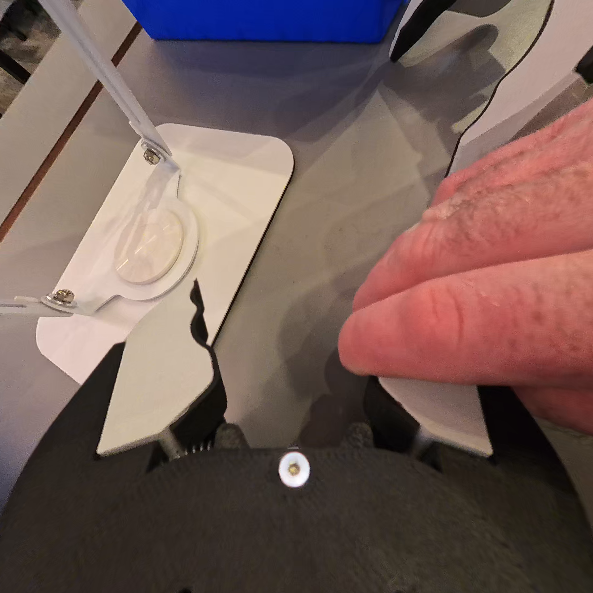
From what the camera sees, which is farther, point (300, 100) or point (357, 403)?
point (300, 100)

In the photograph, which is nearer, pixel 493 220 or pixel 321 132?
pixel 493 220

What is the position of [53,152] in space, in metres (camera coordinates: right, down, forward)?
(-0.277, -0.164, 0.284)

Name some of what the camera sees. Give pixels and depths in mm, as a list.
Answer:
- grey bench (288, 224): 172 mm
- white bracket (150, 247): 188 mm
- white plate (231, 192): 190 mm

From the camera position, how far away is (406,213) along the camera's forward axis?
151mm

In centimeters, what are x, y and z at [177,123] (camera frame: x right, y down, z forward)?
(-11.2, -16.2, 23.3)

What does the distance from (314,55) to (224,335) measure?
0.236m

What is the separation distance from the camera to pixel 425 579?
0.037 metres

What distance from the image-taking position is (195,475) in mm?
48

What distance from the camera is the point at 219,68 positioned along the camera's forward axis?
235 millimetres

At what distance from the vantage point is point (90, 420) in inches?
2.40

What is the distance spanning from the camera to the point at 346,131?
17.7 cm

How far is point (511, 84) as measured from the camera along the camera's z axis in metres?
0.109

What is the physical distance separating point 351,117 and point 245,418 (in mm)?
215

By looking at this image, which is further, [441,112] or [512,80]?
[441,112]

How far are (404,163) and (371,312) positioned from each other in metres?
0.133

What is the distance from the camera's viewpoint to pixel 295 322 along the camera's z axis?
0.154 metres

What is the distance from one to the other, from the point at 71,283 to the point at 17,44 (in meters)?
4.253
